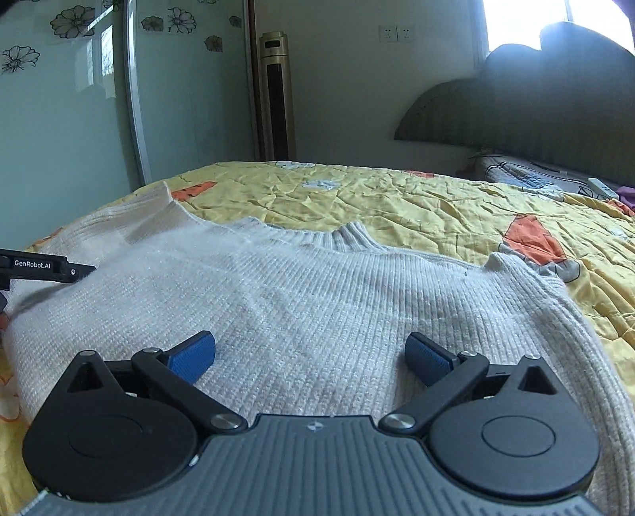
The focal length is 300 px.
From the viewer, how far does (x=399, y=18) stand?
3.115 ft

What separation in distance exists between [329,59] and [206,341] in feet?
4.755

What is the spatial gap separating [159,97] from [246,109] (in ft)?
1.891

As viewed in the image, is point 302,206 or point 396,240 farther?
point 302,206

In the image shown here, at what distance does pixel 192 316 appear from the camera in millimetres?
161

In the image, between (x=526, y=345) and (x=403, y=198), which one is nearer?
(x=526, y=345)

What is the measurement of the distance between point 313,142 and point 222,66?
1.964 feet

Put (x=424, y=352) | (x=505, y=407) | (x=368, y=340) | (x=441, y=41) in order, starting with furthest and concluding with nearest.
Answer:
(x=441, y=41) > (x=368, y=340) > (x=424, y=352) > (x=505, y=407)

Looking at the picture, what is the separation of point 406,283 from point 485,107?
1275 mm

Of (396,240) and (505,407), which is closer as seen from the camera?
(505,407)

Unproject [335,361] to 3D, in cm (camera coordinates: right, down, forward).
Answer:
(1.0, 4.4, 13.2)

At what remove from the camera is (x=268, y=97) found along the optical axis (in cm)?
114.5

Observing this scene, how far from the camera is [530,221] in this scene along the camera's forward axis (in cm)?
33.4

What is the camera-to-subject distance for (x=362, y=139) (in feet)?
4.239

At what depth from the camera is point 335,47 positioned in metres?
1.115

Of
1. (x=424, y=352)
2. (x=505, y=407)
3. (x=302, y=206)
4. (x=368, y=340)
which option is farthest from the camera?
(x=302, y=206)

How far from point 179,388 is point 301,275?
0.135 m

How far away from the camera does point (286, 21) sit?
3.631 feet

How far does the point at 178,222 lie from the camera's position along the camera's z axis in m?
0.288

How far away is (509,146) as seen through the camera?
1024 millimetres

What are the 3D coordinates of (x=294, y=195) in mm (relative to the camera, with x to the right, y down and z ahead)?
(-30, -110, 449)

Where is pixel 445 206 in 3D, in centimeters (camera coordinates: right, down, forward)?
(18.7, -8.4, 38.5)
